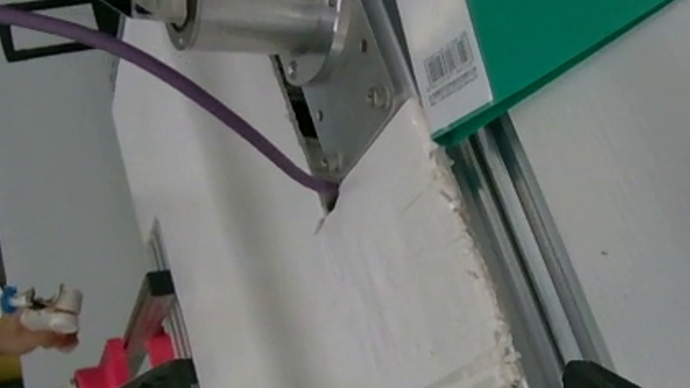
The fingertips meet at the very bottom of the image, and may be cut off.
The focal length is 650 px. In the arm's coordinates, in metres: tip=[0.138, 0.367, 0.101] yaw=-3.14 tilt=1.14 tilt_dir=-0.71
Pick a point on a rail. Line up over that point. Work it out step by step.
Rail: pixel (523, 257)
Where the gripper would land: (670, 311)
Gap right in the image: about -0.067 m
Gap up in the image: about 0.008 m
Image right, in the arm's axes = (cos(yaw), sin(yaw)) = (cos(-3.14), sin(-3.14)) = (-1.000, -0.002)
Image up, in the arm's axes = (-sin(yaw), cos(yaw)) = (0.002, -1.000)
Move = gap right * image right + gap up * image up = -0.067 * (-1.000, -0.002) + 0.008 * (0.002, -1.000) = (0.067, -0.008) m
Target = tip + move = (0.138, 0.367) + (0.067, -0.008) = (0.205, 0.359) m
Distance to move = sqrt(0.067^2 + (-0.008)^2) = 0.067 m
Already lined up (within 0.02 m)? 0.067 >= 0.02, so no
